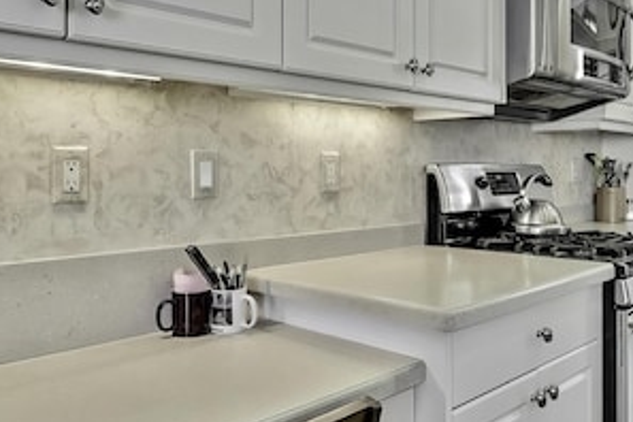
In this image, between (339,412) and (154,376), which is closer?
(339,412)

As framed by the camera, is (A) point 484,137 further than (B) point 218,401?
Yes

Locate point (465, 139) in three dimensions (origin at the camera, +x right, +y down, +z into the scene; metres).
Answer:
(0.56, -0.27, 2.37)

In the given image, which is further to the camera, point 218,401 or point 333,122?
point 333,122

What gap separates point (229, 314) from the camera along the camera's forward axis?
146 cm

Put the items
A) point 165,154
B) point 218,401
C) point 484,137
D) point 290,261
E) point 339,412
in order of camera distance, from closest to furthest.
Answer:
point 339,412
point 218,401
point 165,154
point 290,261
point 484,137

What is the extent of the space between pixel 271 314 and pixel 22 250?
0.58 meters

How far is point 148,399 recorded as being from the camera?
1.05m

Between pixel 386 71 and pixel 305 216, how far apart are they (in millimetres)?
484

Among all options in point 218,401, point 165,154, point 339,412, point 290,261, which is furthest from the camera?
point 290,261

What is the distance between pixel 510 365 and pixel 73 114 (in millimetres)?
1062

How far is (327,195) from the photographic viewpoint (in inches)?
73.5

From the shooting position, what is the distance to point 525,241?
7.10ft

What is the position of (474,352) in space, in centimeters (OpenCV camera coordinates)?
(32, 28, 129)

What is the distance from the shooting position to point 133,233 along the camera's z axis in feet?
4.68

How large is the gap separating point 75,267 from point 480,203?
4.78 feet

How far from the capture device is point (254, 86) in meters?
1.29

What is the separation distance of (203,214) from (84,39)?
0.62 m

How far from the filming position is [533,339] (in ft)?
4.81

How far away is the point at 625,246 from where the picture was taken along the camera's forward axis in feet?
6.58

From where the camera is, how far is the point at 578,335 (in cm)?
164

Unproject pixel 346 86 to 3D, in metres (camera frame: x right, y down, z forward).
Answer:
(0.07, -0.29, 1.47)

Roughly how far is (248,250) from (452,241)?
853mm
